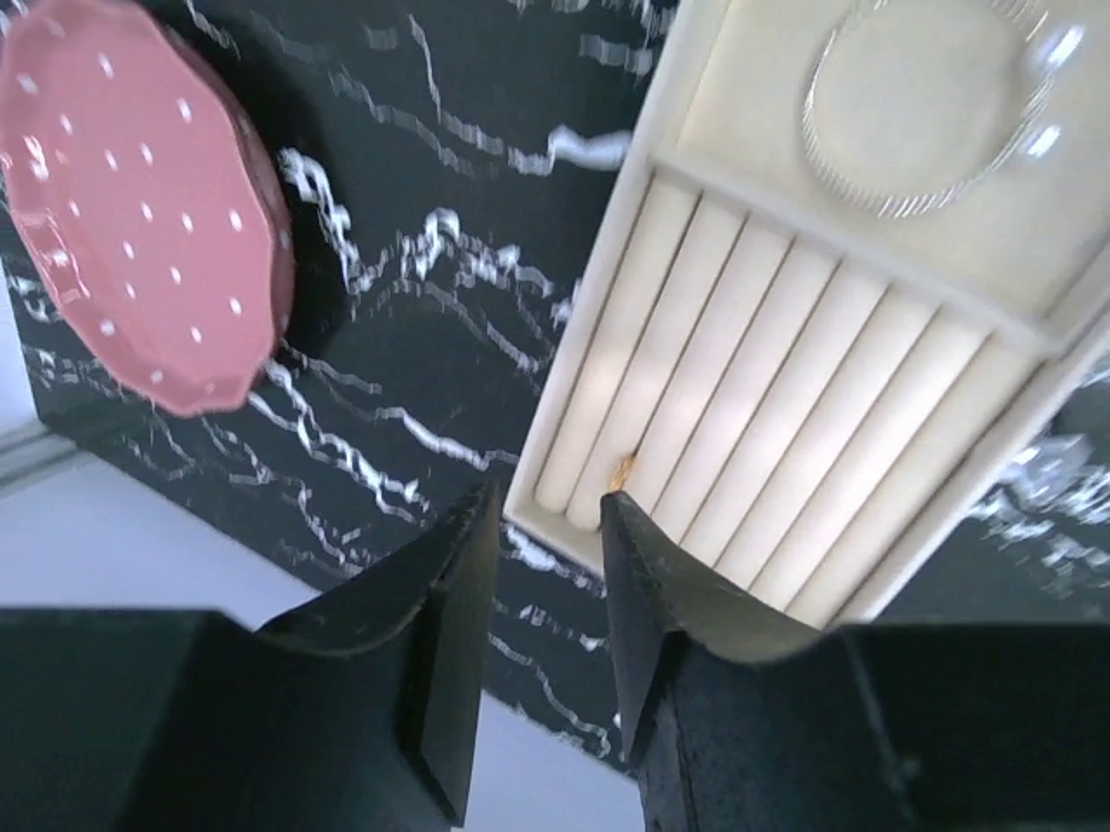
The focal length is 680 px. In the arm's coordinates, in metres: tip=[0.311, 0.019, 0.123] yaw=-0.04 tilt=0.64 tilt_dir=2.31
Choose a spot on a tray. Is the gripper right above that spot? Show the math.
Tray: pixel (816, 434)
Where the gripper would land: (688, 373)
Gap right in the image ≈ 0.044 m
Gap up in the image ≈ -0.013 m
Image right, in the arm's axes = (cos(yaw), sin(yaw)) = (cos(-0.04), sin(-0.04)) = (0.999, -0.040)
Image up, in the arm's axes = (-sin(yaw), cos(yaw)) = (0.040, 0.999)
Move = gap right × image right + gap up × image up = 0.044 × (0.999, -0.040) + (-0.013) × (0.040, 0.999) = (0.043, -0.015) m
Target = tip + move = (0.311, 0.019) + (0.043, -0.015) = (0.354, 0.004) m
Distance to move = √(0.043² + (-0.015)²) = 0.046 m
Lined up (within 0.02 m)? 0.046 ≥ 0.02, so no
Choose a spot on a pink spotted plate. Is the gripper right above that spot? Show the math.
Pink spotted plate: pixel (139, 207)
Where the gripper would land: (688, 373)
Gap right in the image ≈ -0.284 m
Gap up in the image ≈ 0.037 m
Image right, in the arm's axes = (cos(yaw), sin(yaw)) = (cos(-0.04), sin(-0.04)) = (0.999, -0.040)
Image up, in the arm's axes = (-sin(yaw), cos(yaw)) = (0.040, 0.999)
Move = gap right × image right + gap up × image up = -0.284 × (0.999, -0.040) + 0.037 × (0.040, 0.999) = (-0.282, 0.048) m
Target = tip + move = (0.311, 0.019) + (-0.282, 0.048) = (0.029, 0.067) m
Distance to move = √((-0.282)² + 0.048²) = 0.286 m
Lined up (within 0.02 m)? 0.286 ≥ 0.02, so no
